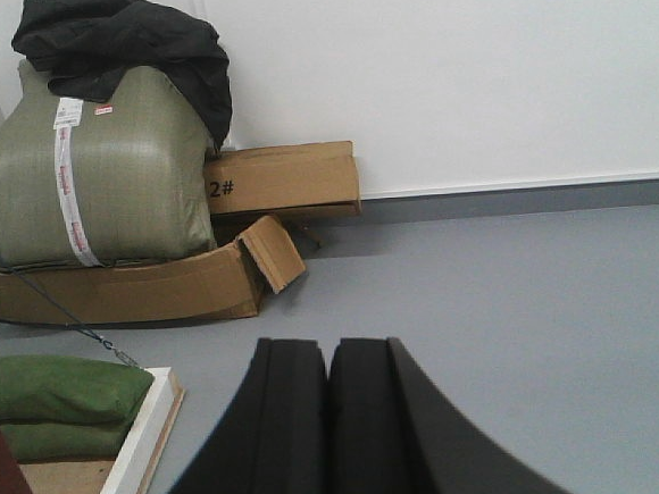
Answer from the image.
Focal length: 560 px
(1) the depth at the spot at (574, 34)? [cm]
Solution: Roughly 174 cm.
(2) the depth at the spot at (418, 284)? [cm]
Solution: Roughly 174 cm.
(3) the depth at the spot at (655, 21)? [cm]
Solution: Roughly 170 cm.
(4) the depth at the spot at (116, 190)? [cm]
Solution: Roughly 149 cm.
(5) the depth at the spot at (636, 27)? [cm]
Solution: Roughly 172 cm.
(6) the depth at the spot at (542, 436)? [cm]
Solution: Roughly 120 cm.
